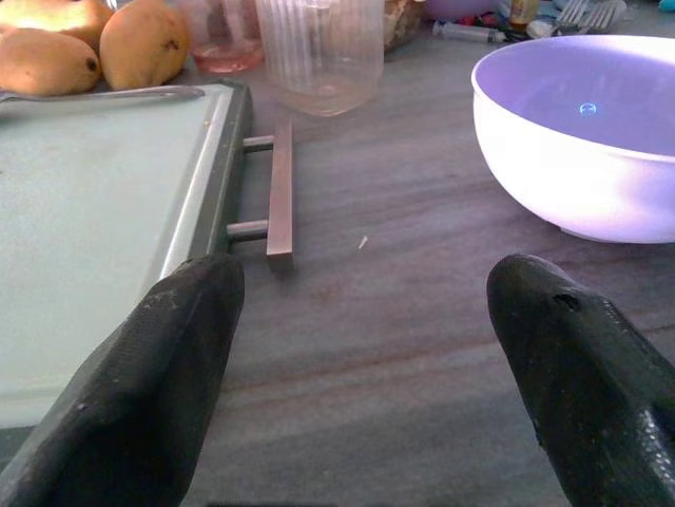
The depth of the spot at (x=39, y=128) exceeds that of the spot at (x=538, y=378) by 7.6 inches.
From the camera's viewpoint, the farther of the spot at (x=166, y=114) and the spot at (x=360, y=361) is the spot at (x=166, y=114).
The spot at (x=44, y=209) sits 7.8 inches from the camera.
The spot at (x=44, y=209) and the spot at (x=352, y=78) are 8.1 inches apart.
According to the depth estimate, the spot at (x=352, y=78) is 11.7 inches from the camera.
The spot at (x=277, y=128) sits 10.4 inches from the camera.
